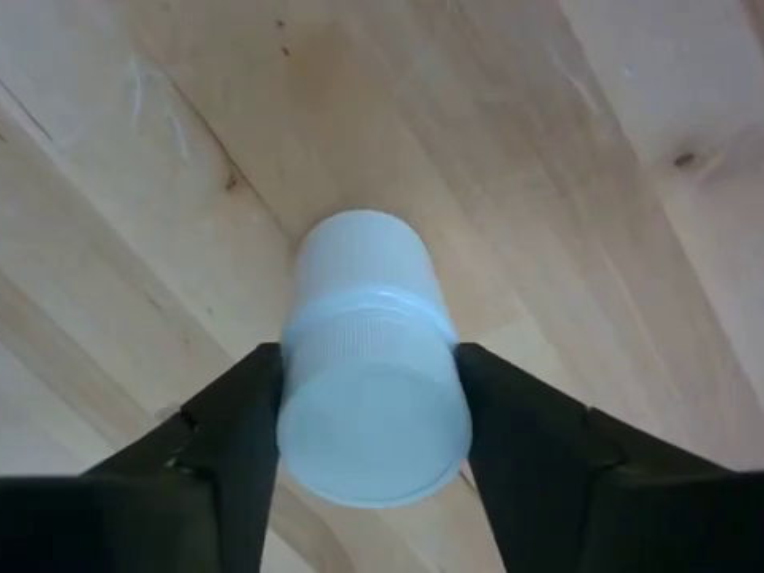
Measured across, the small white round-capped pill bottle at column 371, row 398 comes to 0.03 m.
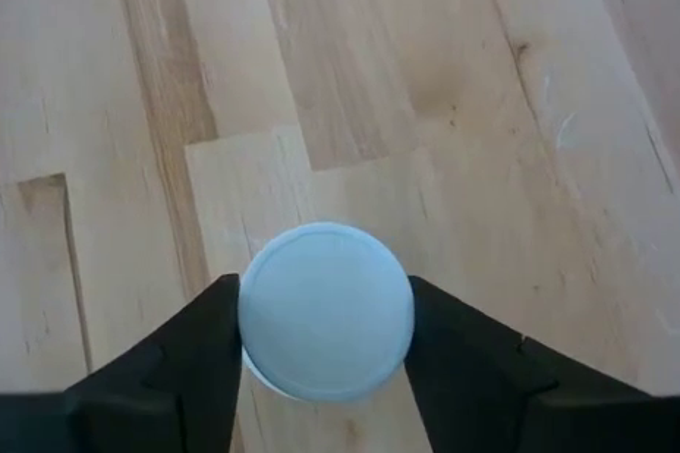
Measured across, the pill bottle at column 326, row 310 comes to 0.03 m.
